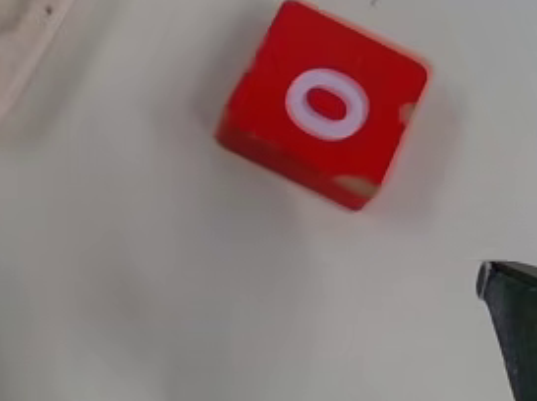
- the red block located at (321, 107) width: 3.1 centimetres
